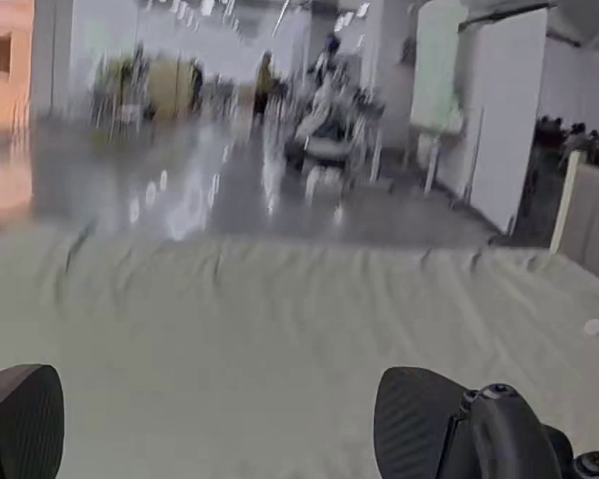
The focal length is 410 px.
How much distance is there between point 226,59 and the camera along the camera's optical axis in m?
6.945

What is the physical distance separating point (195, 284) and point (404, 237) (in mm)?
2256

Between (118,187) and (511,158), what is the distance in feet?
11.085

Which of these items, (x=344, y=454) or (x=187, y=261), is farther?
(x=187, y=261)

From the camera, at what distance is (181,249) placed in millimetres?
1135

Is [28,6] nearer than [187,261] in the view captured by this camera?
No

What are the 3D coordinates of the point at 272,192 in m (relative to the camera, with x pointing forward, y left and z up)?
(3.710, 0.242, 0.427)

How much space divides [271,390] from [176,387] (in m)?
0.158

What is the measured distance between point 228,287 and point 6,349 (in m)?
0.523

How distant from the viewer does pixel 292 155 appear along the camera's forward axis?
14.506 feet

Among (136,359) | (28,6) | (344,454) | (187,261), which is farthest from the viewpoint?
(28,6)

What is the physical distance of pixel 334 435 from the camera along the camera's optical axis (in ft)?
1.929

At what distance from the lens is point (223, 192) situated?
141.92 inches

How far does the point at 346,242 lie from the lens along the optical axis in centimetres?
275.5

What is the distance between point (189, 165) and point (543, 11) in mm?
3764

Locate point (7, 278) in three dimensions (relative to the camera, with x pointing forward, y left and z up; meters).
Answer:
(0.818, 0.703, -0.117)

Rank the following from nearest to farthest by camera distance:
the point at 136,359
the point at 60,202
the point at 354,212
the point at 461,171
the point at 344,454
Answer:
1. the point at 344,454
2. the point at 136,359
3. the point at 60,202
4. the point at 354,212
5. the point at 461,171

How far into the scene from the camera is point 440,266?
1.240m

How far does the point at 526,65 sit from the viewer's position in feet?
8.874

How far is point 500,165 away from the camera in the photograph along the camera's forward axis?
10.611ft

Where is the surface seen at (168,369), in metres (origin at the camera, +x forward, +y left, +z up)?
(0.666, 0.220, -0.233)

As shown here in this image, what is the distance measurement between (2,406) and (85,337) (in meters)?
0.728

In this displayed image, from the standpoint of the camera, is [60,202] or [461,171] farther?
[461,171]
